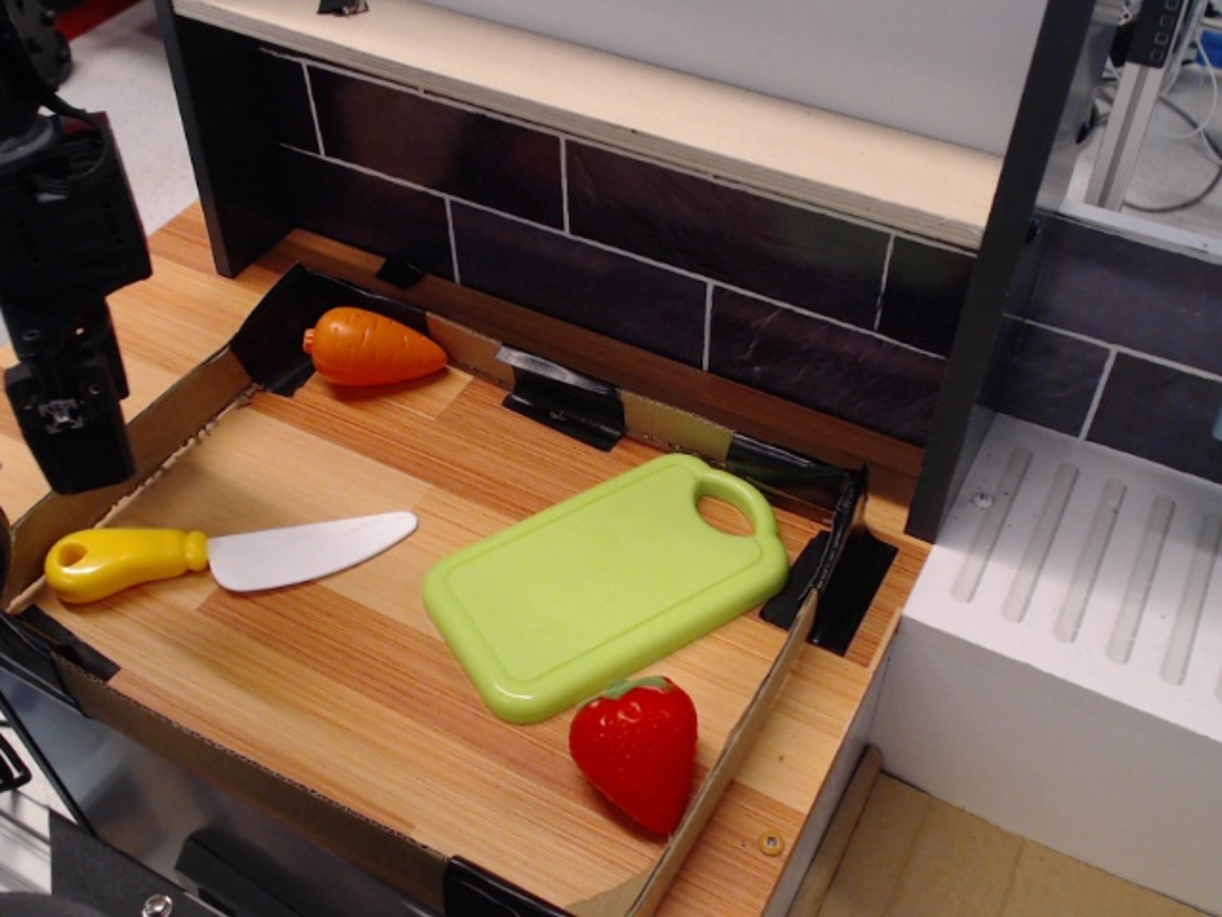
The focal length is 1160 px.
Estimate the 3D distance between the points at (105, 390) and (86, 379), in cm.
0.7
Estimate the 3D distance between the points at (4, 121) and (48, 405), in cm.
8.1
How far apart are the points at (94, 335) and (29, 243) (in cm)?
6.9
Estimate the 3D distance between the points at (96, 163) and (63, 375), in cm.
6.3
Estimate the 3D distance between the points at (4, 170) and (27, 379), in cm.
6.0
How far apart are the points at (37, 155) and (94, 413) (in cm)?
7.7
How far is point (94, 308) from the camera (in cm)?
40.8
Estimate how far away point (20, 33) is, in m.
0.321
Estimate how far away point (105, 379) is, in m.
0.354
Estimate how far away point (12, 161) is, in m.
0.330
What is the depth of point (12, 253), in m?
0.348
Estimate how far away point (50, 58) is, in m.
0.343
